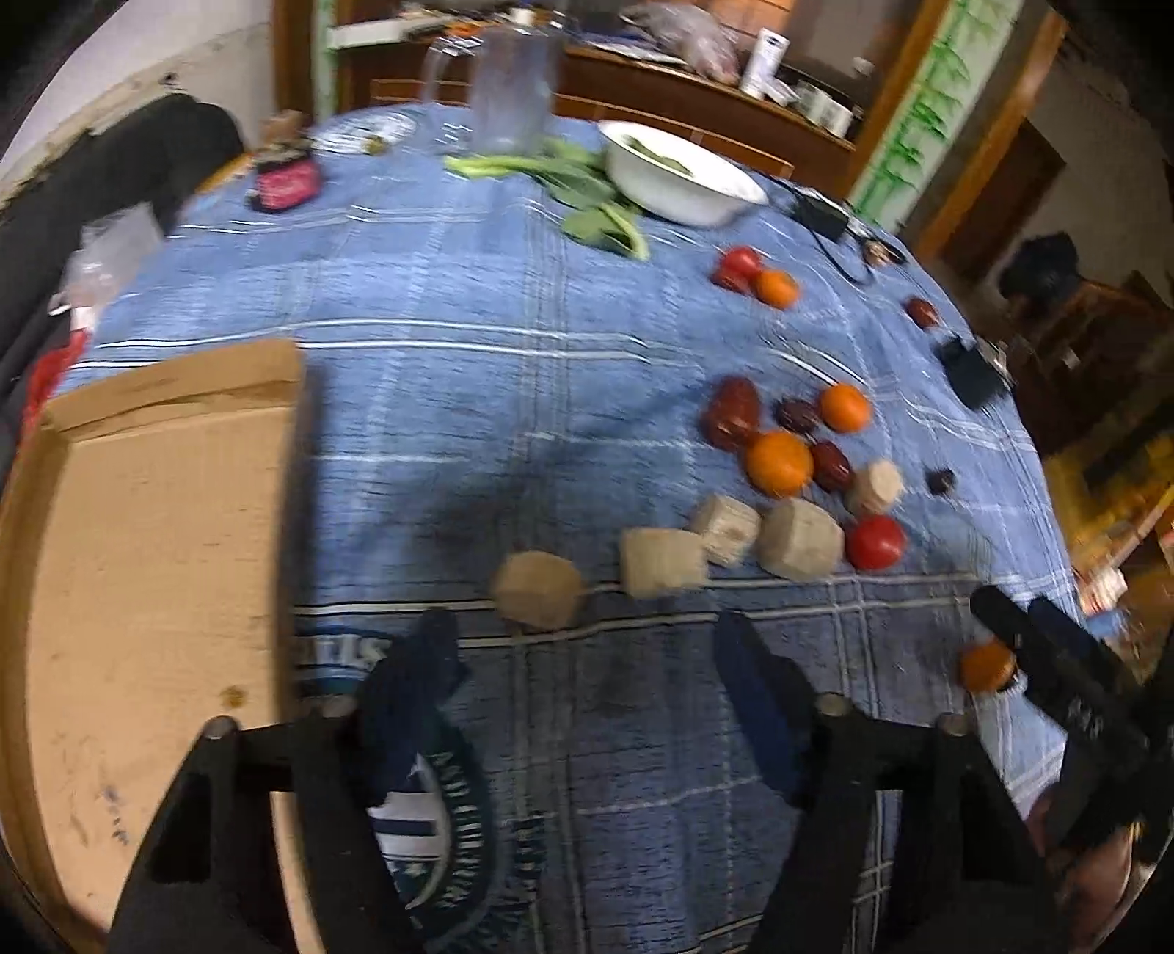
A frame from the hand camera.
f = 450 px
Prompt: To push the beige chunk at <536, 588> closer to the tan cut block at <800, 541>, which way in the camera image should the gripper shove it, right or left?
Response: right

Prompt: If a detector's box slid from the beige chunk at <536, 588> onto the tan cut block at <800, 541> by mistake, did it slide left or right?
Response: right

